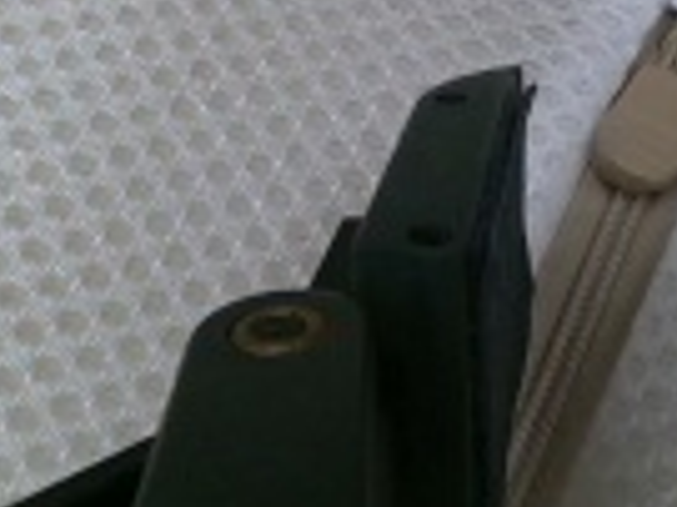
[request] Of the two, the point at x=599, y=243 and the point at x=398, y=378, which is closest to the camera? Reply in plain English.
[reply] Between the point at x=599, y=243 and the point at x=398, y=378, the one that comes first in depth is the point at x=398, y=378.
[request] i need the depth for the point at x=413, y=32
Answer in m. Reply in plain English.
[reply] The point at x=413, y=32 appears at a camera distance of 0.138 m.
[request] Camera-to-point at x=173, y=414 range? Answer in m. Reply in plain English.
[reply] Measured from the camera, the point at x=173, y=414 is 0.068 m away.
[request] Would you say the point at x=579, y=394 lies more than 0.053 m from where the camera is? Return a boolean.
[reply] True
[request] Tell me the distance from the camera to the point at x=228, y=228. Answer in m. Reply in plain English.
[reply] In this image, the depth of the point at x=228, y=228 is roughly 0.133 m.
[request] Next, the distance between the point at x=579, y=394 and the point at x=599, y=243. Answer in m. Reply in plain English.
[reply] The actual distance between the point at x=579, y=394 and the point at x=599, y=243 is close to 0.018 m.
